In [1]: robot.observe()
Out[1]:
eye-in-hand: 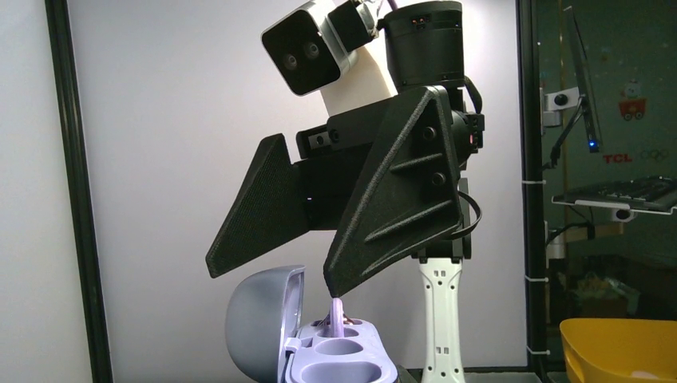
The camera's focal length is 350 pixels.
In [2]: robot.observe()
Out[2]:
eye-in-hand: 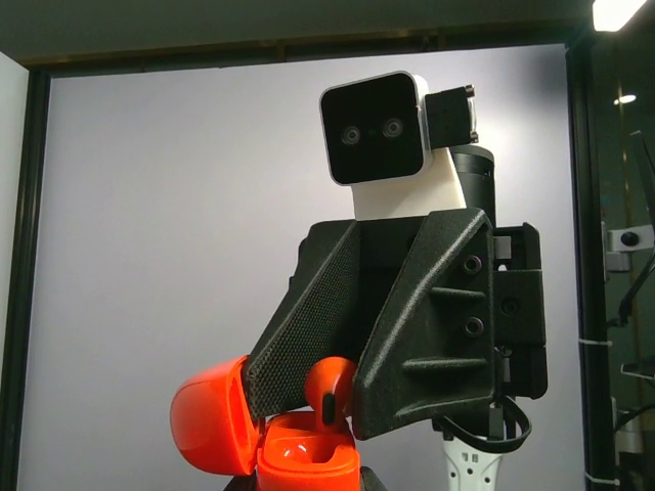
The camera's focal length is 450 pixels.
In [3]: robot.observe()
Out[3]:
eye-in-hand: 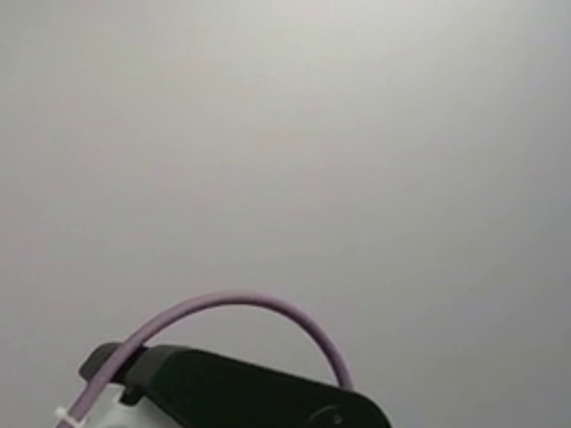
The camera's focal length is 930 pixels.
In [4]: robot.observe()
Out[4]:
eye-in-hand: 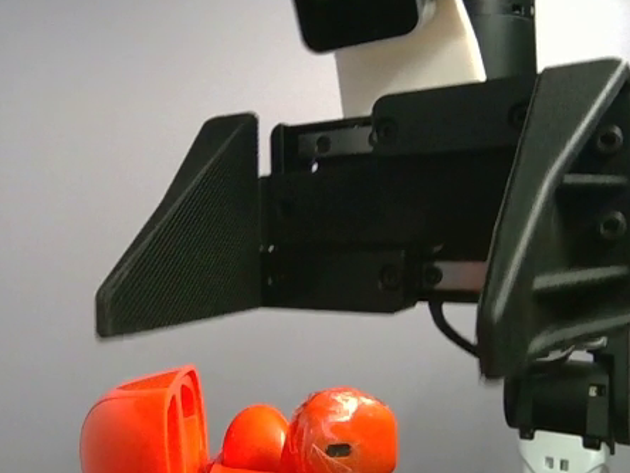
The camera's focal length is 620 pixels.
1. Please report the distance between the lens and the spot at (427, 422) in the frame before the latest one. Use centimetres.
That's 78.4 cm.
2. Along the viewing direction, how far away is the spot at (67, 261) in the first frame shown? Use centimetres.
Looks like 77.3 cm.
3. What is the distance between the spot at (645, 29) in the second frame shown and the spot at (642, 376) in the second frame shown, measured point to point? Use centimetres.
Just about 283.2 cm.
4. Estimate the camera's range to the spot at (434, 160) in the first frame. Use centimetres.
The depth is 16.8 cm.
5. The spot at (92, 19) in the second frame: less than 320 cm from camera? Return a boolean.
true
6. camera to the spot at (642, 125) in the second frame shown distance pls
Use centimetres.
It's 254.3 cm away.
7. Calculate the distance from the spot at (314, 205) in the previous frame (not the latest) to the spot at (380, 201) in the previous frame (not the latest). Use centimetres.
roughly 5.3 cm
